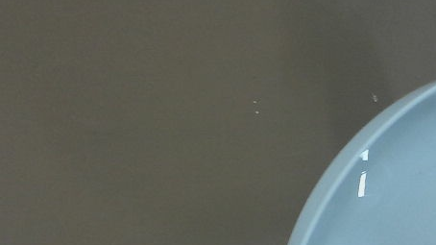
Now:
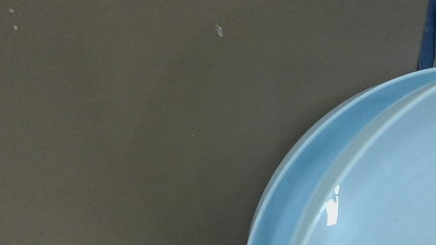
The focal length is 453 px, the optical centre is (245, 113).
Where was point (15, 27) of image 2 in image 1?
[251, 111]
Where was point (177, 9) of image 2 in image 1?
[345, 86]
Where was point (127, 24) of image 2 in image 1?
[316, 100]
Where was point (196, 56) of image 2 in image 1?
[358, 116]
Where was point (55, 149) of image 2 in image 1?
[274, 188]
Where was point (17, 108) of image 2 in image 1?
[252, 163]
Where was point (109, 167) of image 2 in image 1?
[306, 198]
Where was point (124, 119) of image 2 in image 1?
[315, 164]
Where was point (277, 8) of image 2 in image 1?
[406, 77]
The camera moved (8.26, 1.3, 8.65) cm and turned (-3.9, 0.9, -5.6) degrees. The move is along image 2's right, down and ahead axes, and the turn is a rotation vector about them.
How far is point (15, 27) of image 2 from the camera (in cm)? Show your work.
In image 1: (251, 111)
Lens distortion: small
With the camera's turn undone = (251, 111) rotated by (3.9, -0.9, 5.6) degrees = (246, 80)
Shift in x = 246 - 15 = 231 px
Pixels from centre = 246 - 245 = 1 px
Depth = (focal length × move right - pixels from centre × move ahead) / shift = (453 × 8.26 - 1 × 8.65) / 231 = (3741.78 - 8.65) / 231 = 3733.13 / 231 = 16.2 cm
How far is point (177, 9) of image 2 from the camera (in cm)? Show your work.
In image 1: (345, 86)
Lens distortion: small
With the camera's turn undone = (345, 86) rotated by (3.9, -0.9, 5.6) degrees = (342, 65)
Shift in x = 342 - 177 = 165 px
Pixels from centre = 342 - 245 = 97 px
Depth = (focal length × move right - pixels from centre × move ahead) / shift = (453 × 8.26 - 97 × 8.65) / 165 = (3741.78 - 839.05) / 165 = 2902.73 / 165 = 17.6 cm
